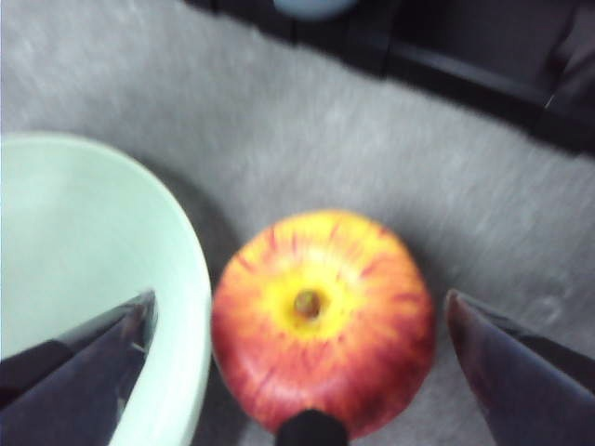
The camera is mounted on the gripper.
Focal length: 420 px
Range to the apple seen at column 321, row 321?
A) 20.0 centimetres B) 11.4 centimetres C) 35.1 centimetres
B
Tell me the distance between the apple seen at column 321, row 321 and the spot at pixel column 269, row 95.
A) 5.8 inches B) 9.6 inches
A
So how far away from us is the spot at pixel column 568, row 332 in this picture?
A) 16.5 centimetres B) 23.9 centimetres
A
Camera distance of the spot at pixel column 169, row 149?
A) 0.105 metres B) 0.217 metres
B
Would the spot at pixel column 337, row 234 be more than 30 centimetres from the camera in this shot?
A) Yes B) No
B
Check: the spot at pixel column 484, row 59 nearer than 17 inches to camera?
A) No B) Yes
B
